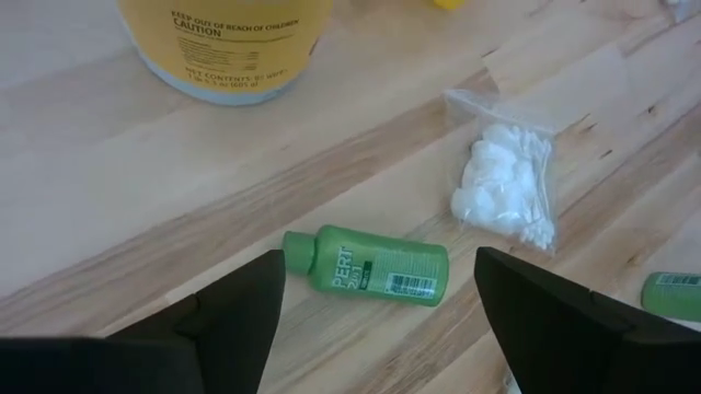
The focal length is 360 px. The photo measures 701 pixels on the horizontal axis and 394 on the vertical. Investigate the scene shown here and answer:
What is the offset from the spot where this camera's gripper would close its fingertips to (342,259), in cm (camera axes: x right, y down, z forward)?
(-1.6, 1.4, 8.6)

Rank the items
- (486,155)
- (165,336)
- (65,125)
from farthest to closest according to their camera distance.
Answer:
(486,155)
(65,125)
(165,336)

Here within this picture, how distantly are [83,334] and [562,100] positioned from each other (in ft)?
1.213

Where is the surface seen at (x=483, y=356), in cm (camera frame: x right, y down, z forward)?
(9.0, 10.8, 24.4)

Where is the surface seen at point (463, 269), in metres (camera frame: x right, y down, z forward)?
(0.078, 0.049, 0.248)

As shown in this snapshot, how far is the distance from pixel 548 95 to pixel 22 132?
0.356 meters

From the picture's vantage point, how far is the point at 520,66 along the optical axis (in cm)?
28.8

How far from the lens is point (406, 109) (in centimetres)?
25.2

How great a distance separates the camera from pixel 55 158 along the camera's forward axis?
186 millimetres

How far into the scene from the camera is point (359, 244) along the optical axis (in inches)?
7.86

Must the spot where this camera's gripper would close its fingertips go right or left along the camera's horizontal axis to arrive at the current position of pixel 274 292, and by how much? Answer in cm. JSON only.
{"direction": "left", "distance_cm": 3.1}

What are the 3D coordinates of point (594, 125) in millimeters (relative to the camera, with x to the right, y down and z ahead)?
(209, -65, 304)

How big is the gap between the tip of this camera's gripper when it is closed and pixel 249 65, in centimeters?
12.0

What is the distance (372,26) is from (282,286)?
214 millimetres

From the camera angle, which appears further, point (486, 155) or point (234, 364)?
point (486, 155)

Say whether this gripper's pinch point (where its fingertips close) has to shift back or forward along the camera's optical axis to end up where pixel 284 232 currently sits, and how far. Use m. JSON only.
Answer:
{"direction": "forward", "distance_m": 0.106}

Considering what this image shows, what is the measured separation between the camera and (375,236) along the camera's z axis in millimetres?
208

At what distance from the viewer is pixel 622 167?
0.307m

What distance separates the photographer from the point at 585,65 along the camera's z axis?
31.1 centimetres

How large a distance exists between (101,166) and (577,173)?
338 millimetres

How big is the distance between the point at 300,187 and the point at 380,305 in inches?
3.58

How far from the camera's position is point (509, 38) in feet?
0.949

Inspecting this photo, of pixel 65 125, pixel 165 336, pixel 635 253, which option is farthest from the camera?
pixel 635 253

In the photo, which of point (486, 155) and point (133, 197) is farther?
point (486, 155)

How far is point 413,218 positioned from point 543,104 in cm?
15.5

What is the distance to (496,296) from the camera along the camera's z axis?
94 mm

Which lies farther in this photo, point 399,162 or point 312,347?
point 399,162
